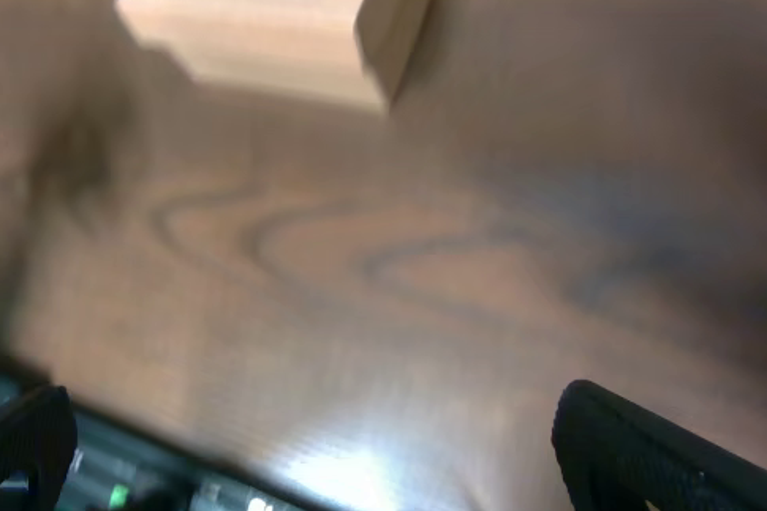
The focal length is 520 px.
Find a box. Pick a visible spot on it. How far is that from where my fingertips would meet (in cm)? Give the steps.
Where the fingertips would meet: pixel (307, 421), depth: about 9.5 cm
Box: pixel (293, 22), depth: about 31.8 cm
Ahead = object depth - fingertip depth = 31.8 - 9.5 = 22.3 cm
Right of the fingertips: about -0.9 cm
Down from the fingertips: about -16.5 cm
Total distance = sqrt(ahead^2 + right^2 + down^2) = sqrt(22.3^2 + (-0.9)^2 + (-16.5)^2) = 27.8 cm
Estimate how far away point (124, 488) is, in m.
0.366
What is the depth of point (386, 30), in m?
0.346
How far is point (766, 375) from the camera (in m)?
0.271
